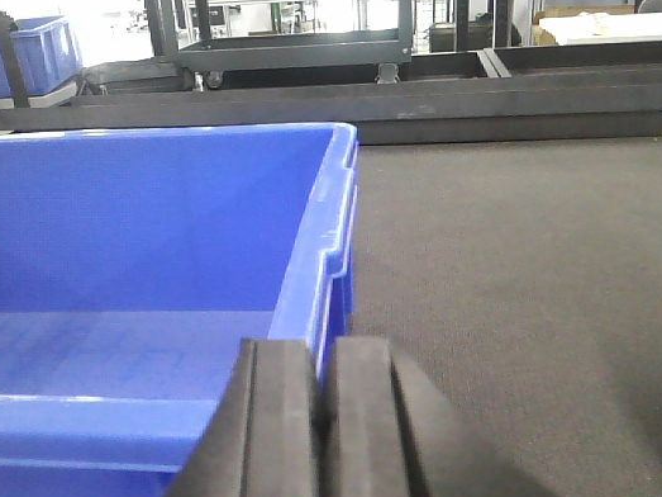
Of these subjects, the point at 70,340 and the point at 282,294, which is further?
the point at 70,340

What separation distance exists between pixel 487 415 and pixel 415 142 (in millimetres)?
659

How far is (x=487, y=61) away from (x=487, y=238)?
1216mm

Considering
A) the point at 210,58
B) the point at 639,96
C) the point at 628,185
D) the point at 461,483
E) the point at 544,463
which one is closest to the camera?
the point at 461,483

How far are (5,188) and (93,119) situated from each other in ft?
1.979

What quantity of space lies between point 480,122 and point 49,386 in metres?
0.760

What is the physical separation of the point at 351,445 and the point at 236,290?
48.4cm

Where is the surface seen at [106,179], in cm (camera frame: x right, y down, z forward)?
(-19.2, -5.9, 53.0)

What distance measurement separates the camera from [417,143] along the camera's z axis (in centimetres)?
103.5

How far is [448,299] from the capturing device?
1.916ft

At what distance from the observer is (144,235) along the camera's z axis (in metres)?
0.549

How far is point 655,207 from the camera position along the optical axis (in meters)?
0.741

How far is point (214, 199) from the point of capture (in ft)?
1.732

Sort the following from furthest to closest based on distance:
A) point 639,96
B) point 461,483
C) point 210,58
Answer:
point 210,58
point 639,96
point 461,483

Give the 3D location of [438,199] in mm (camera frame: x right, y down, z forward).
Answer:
(139, -63, 809)

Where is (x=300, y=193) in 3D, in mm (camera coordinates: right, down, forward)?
(-25, -46, 518)

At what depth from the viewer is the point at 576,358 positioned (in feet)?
1.627

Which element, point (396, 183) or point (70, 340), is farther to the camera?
point (396, 183)

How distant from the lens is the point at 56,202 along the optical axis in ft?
1.783

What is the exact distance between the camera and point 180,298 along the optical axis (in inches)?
22.51

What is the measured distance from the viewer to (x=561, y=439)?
0.421 m

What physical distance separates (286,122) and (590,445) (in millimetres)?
766

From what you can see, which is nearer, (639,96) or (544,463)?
(544,463)
